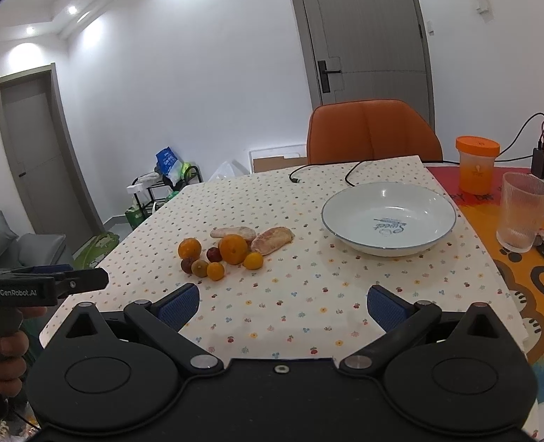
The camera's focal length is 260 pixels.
how far away is the point at (138,150) from the camera in this shot
Round it.
Answer:
around 7 ft
At what distance from the camera does the point at (137,85) appear? Round it.
Answer:
around 6 ft
Which is further off, the point at (448,123) or the point at (156,278)?
Answer:
the point at (448,123)
does the point at (146,379) sit further than 0.082 ft away from the lens
Answer yes or no.
Answer:
yes
Find the depth of the point at (408,101). Round it.
Answer:
around 5 ft
So how far away from us is the point at (127,22) in this picture? Round it.
Answer:
around 5 ft
If you measured straight from the point at (408,101) to the point at (156,278) with a ruler, what would you get? Round it.
Answer:
around 6 ft
